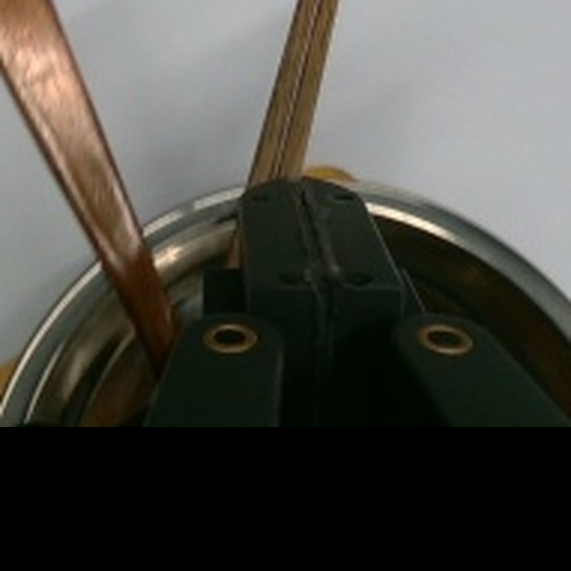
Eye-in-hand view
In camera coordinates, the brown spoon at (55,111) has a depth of 12.9 cm.
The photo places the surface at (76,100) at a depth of 13.1 cm.
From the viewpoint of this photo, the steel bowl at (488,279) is 14.0 cm away.
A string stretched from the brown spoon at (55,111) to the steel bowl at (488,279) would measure 9.6 cm.
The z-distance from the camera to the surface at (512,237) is 20.6 cm.
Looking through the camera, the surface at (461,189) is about 21.1 cm away.
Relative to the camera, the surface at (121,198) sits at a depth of 12.1 cm.
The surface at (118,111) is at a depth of 21.1 cm.
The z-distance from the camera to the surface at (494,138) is 21.8 cm.
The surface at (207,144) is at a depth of 21.0 cm.
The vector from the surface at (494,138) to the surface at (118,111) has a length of 12.5 cm.
